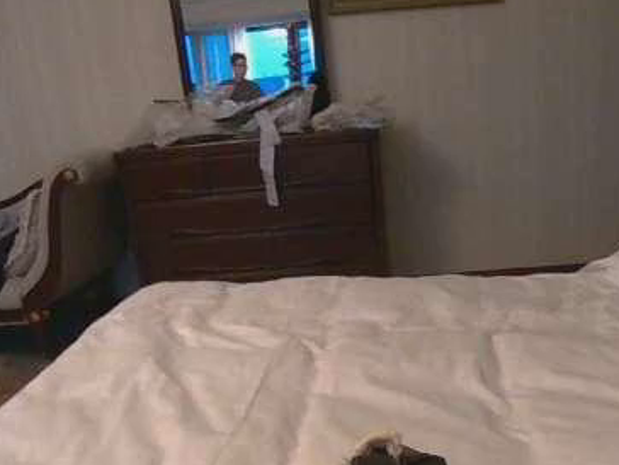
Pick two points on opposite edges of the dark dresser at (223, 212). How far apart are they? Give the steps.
True span ≈ 115.0 cm
Opposite edges: (128, 219), (381, 201)
Span in pixels = sqrt((381 - 128)^2 + (219 - 201)^2) = 254 px
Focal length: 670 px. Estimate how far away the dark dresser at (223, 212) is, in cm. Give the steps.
Distance = focal length * true span / span in pixels = 670 * 115.0 / 254 = 303.3 cm
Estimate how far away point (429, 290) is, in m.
1.43
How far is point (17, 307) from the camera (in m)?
2.90
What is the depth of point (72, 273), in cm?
297.3
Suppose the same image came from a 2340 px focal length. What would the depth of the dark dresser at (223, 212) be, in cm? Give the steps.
Distance = focal length * true span / span in pixels = 2340 * 115.0 / 254 = 1059.4 cm
